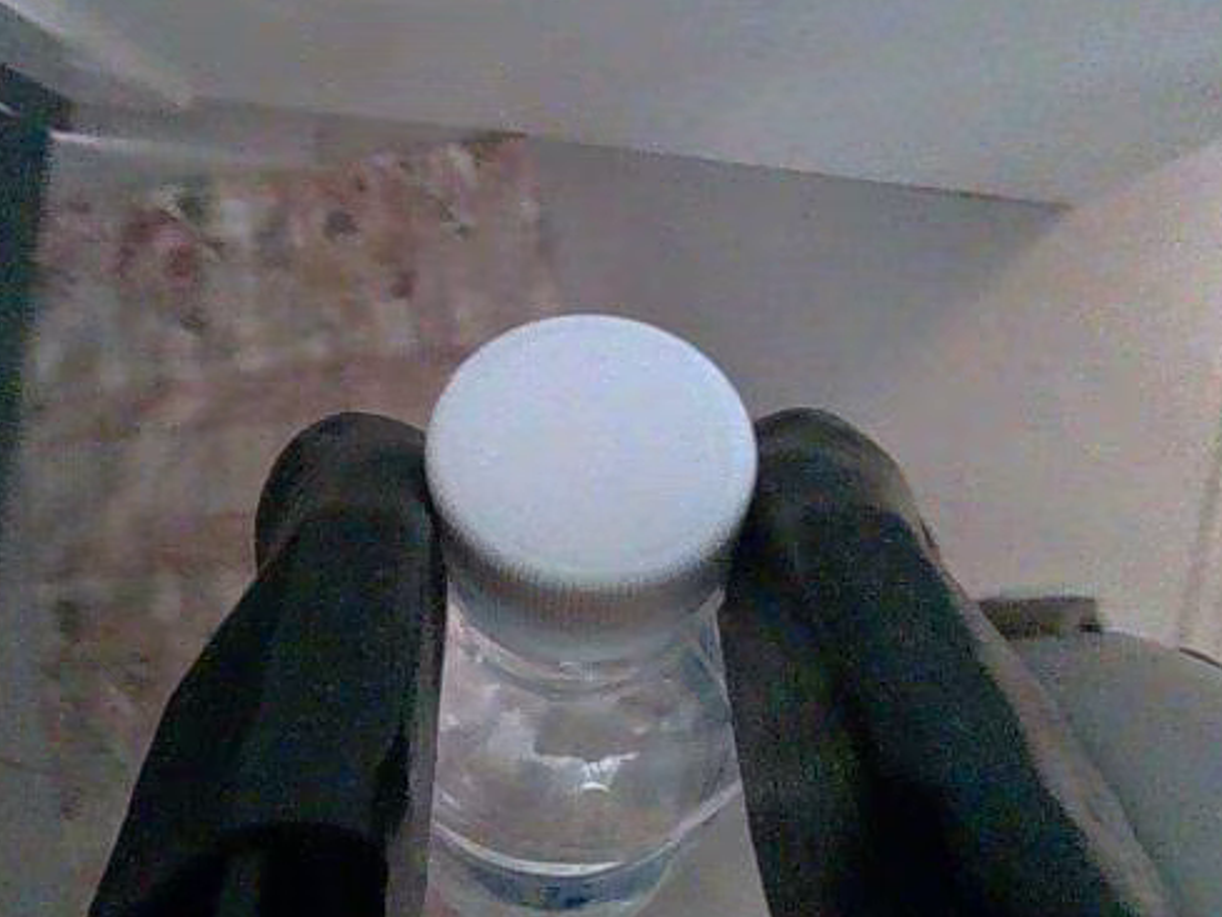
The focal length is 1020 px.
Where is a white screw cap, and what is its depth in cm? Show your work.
Position in the image: (591, 446)
Edge pixels: (592, 316), (592, 660)
Apparent span = 660 - 316 = 344 px
Real span ≈ 3.1 cm
Depth = focal length · real span / apparent span = 1020 · 3.1 / 344 = 9.2 cm
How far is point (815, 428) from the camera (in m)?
0.09
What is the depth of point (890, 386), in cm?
63.8
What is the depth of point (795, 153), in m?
0.60
